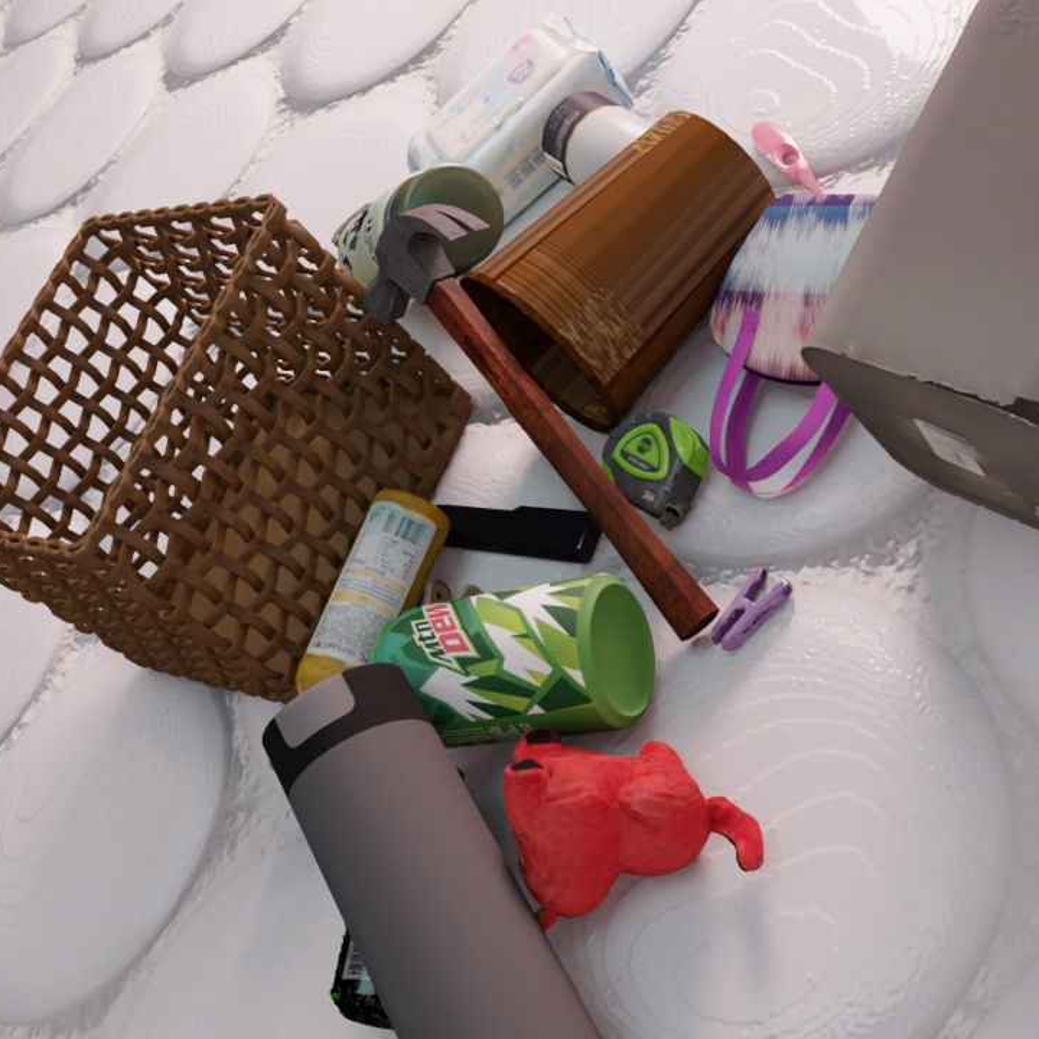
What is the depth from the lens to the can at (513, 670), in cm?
73.1
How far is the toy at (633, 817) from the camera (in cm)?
65.6
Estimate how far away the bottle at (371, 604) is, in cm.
81.7
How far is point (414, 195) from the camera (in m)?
0.878
